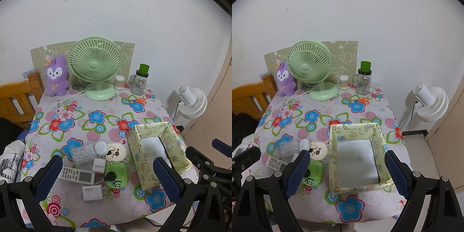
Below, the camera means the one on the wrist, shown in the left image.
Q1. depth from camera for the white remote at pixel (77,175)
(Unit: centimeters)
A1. approximately 30.8 centimeters

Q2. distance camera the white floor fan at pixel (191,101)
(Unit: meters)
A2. approximately 0.654 meters

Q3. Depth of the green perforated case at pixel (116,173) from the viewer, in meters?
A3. approximately 0.333 meters

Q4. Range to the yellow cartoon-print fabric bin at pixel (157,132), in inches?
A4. approximately 15.7 inches

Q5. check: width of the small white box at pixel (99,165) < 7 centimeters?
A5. yes

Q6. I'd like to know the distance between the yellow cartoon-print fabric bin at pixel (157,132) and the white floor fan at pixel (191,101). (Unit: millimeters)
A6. approximately 564 millimeters

